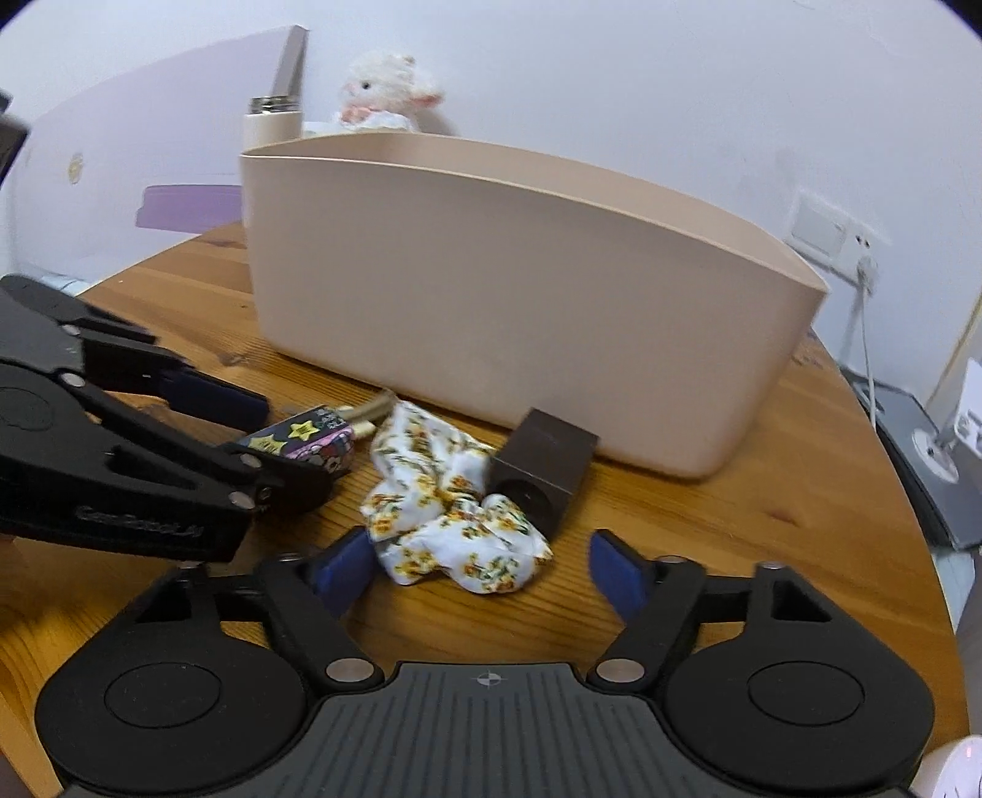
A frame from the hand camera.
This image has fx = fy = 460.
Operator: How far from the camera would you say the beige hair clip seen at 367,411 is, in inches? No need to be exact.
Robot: About 8 in
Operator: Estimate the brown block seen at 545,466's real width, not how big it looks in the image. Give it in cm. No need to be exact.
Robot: About 3 cm
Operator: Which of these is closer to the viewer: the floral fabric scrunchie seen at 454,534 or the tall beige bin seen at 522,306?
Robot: The floral fabric scrunchie
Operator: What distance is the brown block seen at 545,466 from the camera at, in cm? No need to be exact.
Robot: About 17 cm
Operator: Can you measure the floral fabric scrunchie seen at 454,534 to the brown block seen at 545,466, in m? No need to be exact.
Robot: About 0.04 m
